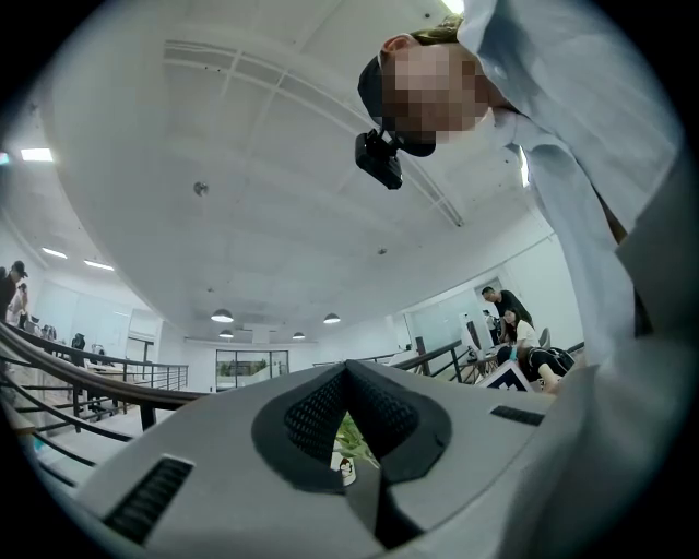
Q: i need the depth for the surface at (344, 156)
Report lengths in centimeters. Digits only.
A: 202
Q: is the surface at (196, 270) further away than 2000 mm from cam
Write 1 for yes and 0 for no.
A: 1
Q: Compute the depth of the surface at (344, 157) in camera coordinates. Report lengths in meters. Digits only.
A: 2.04
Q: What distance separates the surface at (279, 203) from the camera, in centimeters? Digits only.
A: 252
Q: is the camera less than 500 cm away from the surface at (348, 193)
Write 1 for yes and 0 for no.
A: 1
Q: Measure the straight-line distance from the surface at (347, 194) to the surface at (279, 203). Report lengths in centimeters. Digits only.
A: 118
